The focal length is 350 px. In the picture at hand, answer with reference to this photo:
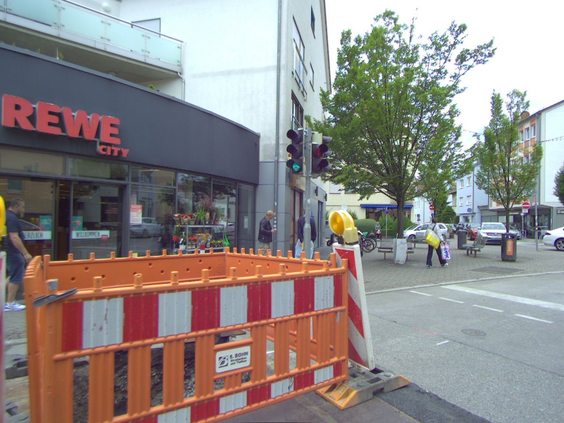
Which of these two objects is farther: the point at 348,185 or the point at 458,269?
the point at 348,185

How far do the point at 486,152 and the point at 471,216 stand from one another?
142ft

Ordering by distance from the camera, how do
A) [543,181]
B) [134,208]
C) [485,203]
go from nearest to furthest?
1. [134,208]
2. [543,181]
3. [485,203]

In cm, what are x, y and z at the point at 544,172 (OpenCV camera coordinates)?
(2514, -361, 3345)

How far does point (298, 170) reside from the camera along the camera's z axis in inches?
286

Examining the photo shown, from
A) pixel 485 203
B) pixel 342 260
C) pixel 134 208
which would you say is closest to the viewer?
pixel 342 260

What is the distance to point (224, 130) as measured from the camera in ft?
34.3

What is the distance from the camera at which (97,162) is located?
7.94m

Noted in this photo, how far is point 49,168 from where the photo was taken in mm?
7256

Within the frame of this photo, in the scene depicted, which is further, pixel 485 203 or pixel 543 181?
pixel 485 203

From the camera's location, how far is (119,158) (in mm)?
7761

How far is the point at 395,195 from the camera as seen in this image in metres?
11.9

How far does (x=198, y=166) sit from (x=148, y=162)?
4.91 feet

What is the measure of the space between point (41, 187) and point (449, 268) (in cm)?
1519

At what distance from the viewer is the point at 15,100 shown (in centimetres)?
627

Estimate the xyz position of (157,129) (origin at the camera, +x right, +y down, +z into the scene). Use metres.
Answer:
(-3.03, -1.91, 8.42)

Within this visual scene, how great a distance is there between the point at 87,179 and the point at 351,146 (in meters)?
7.91

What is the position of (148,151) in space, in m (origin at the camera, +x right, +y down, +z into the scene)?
(-3.20, -1.38, 8.33)

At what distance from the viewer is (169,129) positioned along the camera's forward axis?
28.7ft

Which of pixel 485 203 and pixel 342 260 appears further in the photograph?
pixel 485 203

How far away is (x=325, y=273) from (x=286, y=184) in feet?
13.8

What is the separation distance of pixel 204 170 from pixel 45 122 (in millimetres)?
4052

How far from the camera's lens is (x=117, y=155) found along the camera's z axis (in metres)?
7.62
